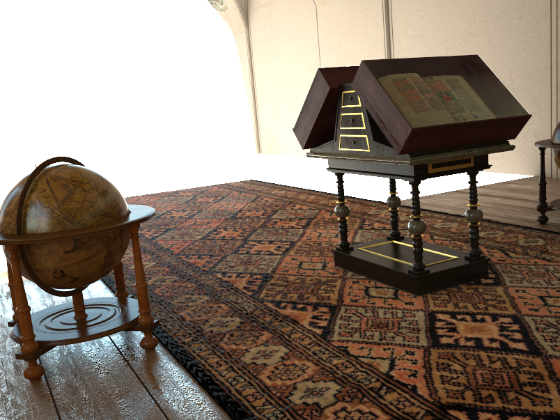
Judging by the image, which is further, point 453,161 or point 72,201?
point 453,161

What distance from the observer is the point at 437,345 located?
407cm

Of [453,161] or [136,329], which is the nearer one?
[136,329]

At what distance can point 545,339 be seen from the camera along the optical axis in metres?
3.99

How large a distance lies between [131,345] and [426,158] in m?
2.66

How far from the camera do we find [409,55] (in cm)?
1394

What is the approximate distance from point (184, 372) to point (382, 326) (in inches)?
57.4

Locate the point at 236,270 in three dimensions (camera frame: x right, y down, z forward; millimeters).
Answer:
(-450, 629, 6419)

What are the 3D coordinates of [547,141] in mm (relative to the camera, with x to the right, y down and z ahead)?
(3198, -816, 7279)

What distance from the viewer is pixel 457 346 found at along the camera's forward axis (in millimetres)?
4008

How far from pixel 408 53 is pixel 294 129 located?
28.7ft

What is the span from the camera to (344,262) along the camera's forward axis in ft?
19.9

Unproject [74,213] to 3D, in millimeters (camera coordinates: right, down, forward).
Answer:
(-1368, 24, 4164)

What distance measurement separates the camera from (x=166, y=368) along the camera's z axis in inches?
165

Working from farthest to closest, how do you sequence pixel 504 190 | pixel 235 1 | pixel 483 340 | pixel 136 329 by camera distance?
pixel 235 1 > pixel 504 190 > pixel 136 329 > pixel 483 340

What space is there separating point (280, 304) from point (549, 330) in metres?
2.13

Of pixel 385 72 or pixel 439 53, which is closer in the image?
pixel 385 72

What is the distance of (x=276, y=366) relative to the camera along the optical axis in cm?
397

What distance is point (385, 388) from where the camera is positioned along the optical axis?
354cm

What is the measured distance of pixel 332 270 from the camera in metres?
6.09

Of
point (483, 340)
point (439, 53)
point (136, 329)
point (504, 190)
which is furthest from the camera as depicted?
point (439, 53)

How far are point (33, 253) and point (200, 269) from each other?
2.61 metres

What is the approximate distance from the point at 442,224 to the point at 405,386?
4.47 m
